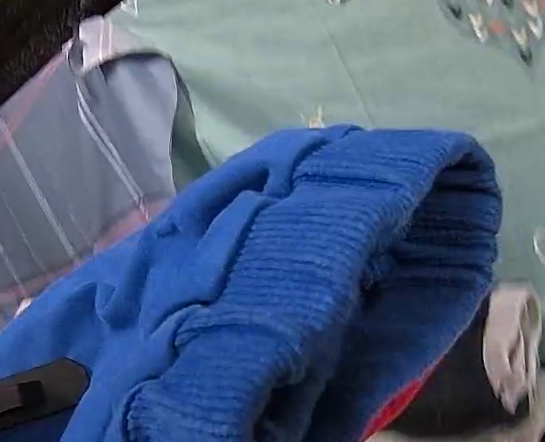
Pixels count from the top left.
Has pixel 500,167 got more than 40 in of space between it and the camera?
nope
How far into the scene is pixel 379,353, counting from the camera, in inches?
3.8 in
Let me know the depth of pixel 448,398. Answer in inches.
16.8 in
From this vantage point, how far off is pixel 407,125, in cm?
57.2 cm
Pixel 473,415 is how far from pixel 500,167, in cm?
27.5 cm
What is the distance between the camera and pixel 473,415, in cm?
40.9 cm
